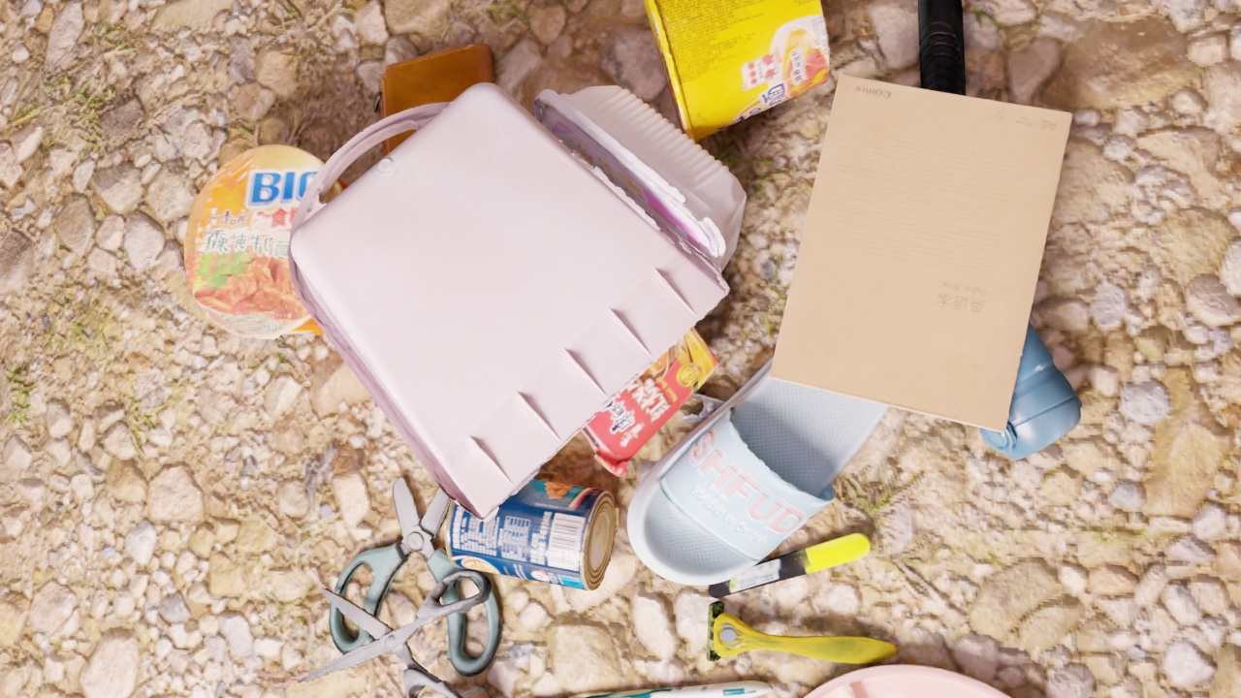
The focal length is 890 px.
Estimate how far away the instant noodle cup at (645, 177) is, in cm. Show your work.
Edge pixels: (546, 89), (734, 254)
Actual span across the line of sight ≈ 18.1 cm
Apparent span = √((734 − 546)² + (254 − 89)²) = 250 px
Depth = focal length × actual span ÷ apparent span = 890 × 18.1 ÷ 250 = 64.4 cm
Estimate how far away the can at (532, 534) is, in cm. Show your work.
Edge pixels: (449, 514), (614, 543)
Actual span across the line of sight ≈ 12.6 cm
Apparent span = √((614 − 449)² + (543 − 514)²) = 168 px
Depth = focal length × actual span ÷ apparent span = 890 × 12.6 ÷ 168 = 66.8 cm
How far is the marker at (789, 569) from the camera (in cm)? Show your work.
Edge pixels: (708, 590), (869, 542)
Actual span across the line of sight ≈ 12.1 cm
Apparent span = √((869 − 708)² + (590 − 542)²) = 168 px
Depth = focal length × actual span ÷ apparent span = 890 × 12.1 ÷ 168 = 64.1 cm
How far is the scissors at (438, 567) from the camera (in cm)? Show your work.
Edge pixels: (398, 478), (473, 675)
Actual span across the line of sight ≈ 17.3 cm
Apparent span = √((473 − 398)² + (675 − 478)²) = 211 px
Depth = focal length × actual span ÷ apparent span = 890 × 17.3 ÷ 211 = 73.0 cm
